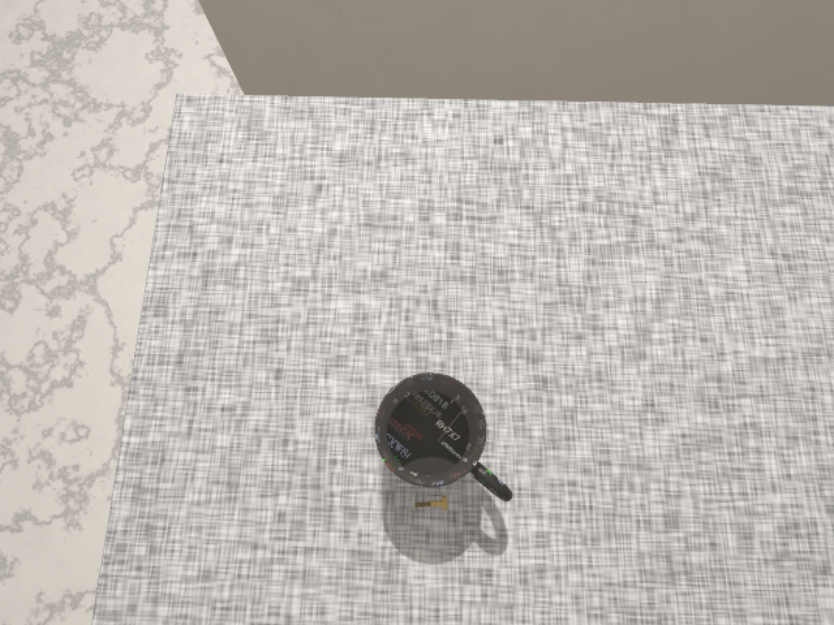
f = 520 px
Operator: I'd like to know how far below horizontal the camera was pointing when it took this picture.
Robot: 75°
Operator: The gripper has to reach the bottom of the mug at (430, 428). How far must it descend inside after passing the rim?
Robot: 8.6 cm
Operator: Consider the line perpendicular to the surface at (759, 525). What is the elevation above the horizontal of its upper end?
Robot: 90°
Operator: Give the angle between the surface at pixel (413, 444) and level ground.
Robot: 0°
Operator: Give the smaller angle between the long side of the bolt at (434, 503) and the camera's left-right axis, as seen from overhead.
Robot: 3°
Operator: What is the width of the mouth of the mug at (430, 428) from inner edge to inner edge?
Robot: 7.7 cm
